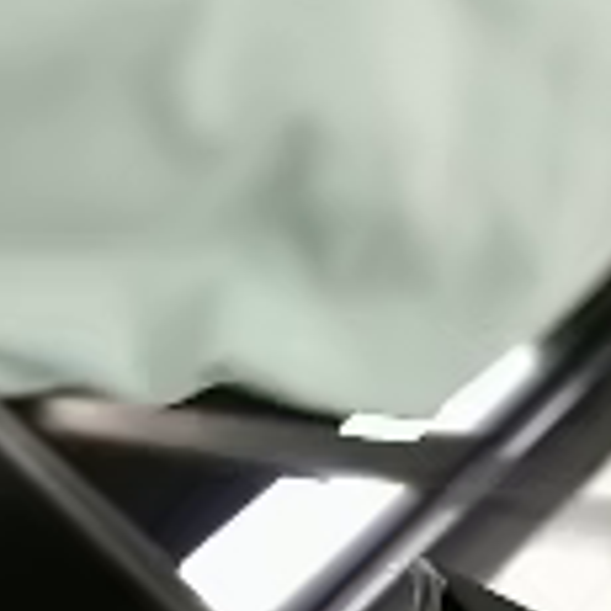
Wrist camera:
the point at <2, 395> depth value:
309 millimeters.
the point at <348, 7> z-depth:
335 millimeters.
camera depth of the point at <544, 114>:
384 millimeters.
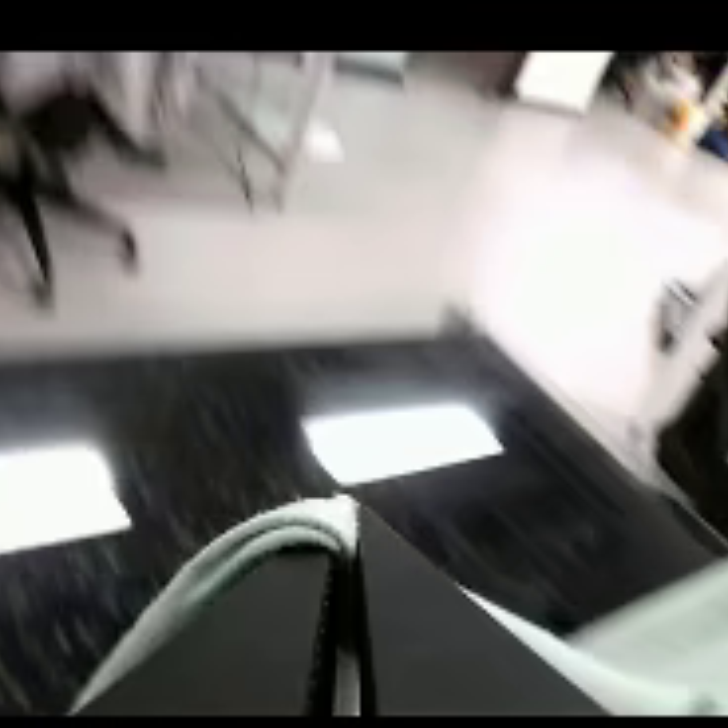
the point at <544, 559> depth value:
1073 millimeters.
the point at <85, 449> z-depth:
956 millimeters.
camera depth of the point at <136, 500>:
923 millimeters.
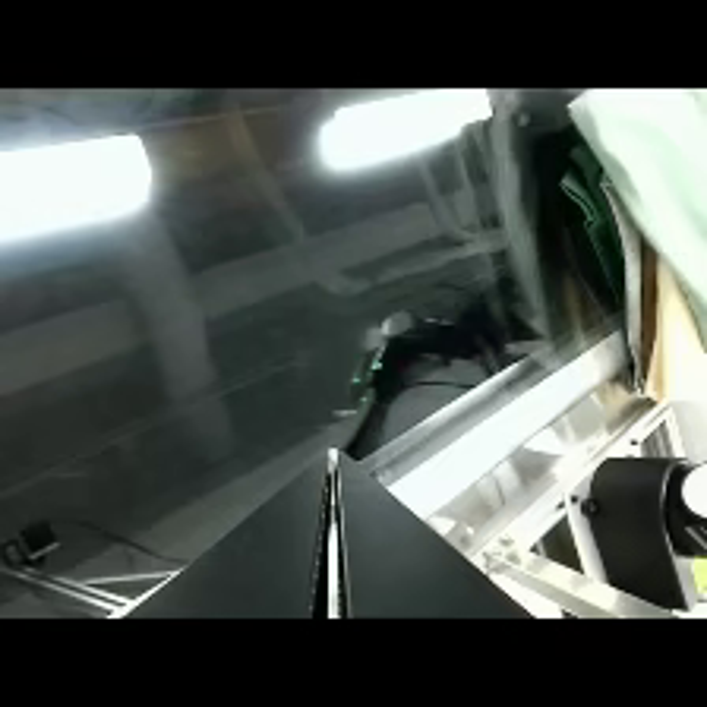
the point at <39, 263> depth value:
405 millimeters.
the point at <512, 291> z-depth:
690 millimeters.
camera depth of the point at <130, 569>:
434 millimeters.
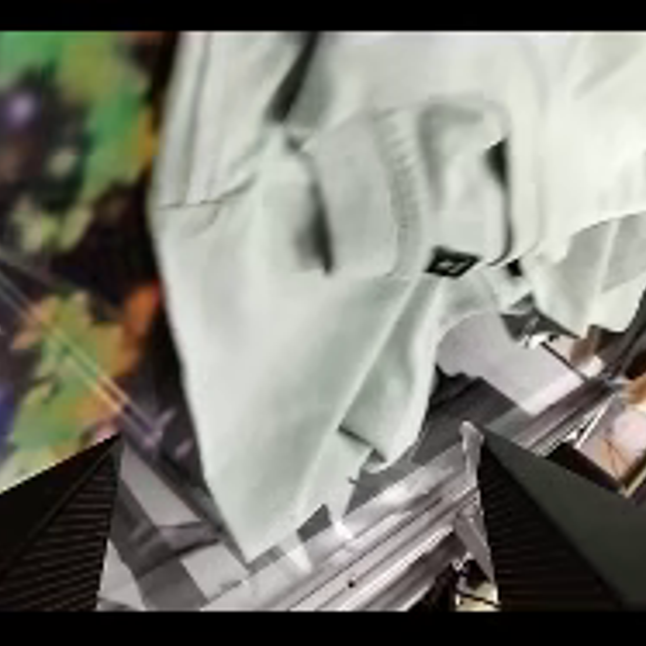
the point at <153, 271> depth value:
210 millimeters.
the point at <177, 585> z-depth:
355 millimeters.
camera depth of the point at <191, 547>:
340 millimeters.
